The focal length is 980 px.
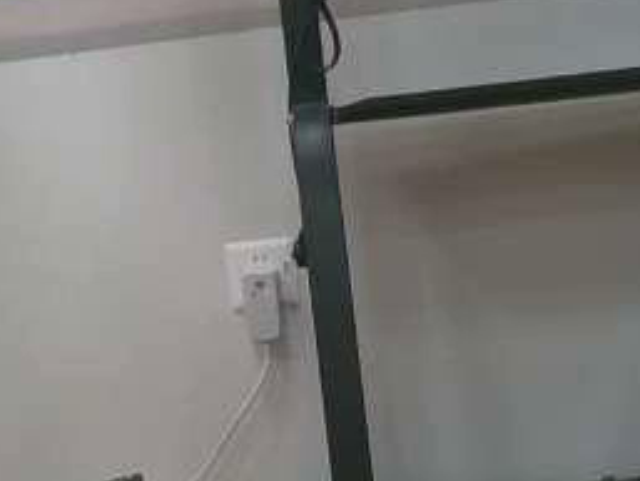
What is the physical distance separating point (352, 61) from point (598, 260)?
1.303ft

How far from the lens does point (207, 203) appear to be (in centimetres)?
123.3

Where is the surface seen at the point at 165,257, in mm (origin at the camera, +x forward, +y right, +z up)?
(1243, -196, -23)

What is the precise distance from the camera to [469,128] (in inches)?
47.56

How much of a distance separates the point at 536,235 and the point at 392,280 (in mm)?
190

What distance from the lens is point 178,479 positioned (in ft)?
4.194

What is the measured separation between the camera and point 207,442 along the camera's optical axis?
127.1 cm

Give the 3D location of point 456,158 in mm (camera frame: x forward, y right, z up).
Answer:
(1217, 170, 101)

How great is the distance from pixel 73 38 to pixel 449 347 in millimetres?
608

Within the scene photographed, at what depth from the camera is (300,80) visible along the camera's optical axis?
42.07 inches

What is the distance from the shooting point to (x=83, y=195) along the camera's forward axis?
1237 mm

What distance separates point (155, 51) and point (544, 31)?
0.476 m

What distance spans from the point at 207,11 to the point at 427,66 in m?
0.276

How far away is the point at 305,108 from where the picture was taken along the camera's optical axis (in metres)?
0.999

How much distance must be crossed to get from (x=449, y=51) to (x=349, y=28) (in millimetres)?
125

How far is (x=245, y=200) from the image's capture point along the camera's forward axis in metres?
1.231

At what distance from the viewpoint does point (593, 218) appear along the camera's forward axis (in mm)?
1222

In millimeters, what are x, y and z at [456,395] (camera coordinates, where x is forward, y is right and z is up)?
(1253, 177, -200)
